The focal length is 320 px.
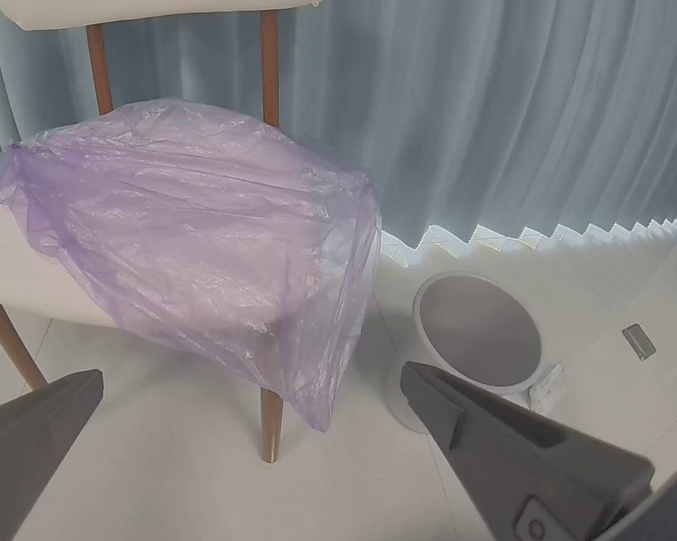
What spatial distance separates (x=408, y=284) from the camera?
0.871 metres

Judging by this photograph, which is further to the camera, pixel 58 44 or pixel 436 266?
pixel 436 266

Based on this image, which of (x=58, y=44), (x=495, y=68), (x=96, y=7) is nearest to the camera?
(x=96, y=7)

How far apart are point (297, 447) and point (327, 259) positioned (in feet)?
1.441

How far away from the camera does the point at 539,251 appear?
1063 millimetres

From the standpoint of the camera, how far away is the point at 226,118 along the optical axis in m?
0.317

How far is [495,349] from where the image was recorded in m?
0.595

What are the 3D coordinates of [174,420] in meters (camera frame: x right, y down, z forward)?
(-0.281, 0.288, 0.517)

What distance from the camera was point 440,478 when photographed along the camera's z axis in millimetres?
545

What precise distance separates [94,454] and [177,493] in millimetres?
166

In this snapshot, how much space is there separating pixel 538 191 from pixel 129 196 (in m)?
1.057

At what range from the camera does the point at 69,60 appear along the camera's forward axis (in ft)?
1.244

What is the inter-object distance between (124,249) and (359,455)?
530 millimetres

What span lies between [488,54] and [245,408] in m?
0.937

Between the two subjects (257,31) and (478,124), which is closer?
(257,31)

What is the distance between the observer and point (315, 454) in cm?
54.1

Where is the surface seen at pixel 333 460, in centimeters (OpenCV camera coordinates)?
(0.7, 33.4, 54.0)

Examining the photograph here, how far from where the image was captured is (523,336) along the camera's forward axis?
20.88 inches

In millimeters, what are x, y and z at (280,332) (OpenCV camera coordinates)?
(-39, 44, 224)

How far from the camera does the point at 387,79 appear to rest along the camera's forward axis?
21.51 inches

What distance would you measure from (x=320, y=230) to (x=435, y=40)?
1.936 ft

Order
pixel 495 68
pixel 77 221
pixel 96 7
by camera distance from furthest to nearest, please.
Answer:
pixel 495 68 → pixel 96 7 → pixel 77 221
